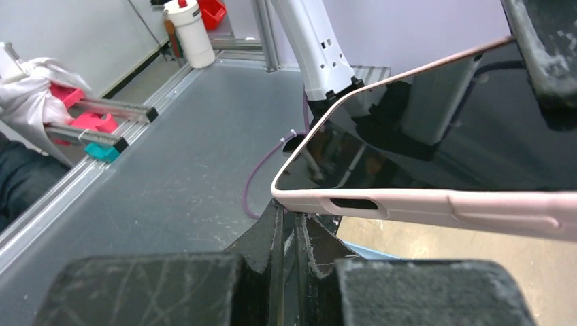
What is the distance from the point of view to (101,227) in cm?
52.1

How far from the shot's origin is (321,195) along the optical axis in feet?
0.338

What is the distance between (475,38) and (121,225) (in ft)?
2.473

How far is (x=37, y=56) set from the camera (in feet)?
6.557

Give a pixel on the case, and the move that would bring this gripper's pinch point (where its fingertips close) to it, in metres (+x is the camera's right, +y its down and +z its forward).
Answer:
[435,204], offset (0.036, -0.017, -0.077)

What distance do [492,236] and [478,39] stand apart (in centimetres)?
39.6

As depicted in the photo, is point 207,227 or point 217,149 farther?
point 217,149

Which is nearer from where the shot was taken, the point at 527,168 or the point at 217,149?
the point at 527,168

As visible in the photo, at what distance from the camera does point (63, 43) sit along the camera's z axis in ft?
7.001

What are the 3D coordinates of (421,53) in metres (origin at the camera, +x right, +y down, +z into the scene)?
(0.280, -0.249, 0.643)

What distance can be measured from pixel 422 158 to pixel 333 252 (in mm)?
37

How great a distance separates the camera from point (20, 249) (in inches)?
20.31

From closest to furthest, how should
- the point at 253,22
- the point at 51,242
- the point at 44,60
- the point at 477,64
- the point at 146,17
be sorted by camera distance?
1. the point at 477,64
2. the point at 51,242
3. the point at 44,60
4. the point at 253,22
5. the point at 146,17

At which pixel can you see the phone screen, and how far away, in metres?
(449, 136), 0.084 metres

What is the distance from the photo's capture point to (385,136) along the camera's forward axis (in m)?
0.104

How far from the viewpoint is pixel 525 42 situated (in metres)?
0.075

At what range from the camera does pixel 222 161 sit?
0.582m

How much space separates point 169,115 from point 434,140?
0.733 meters

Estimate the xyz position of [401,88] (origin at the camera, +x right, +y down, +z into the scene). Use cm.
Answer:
(4.4, -3.2, 12.1)
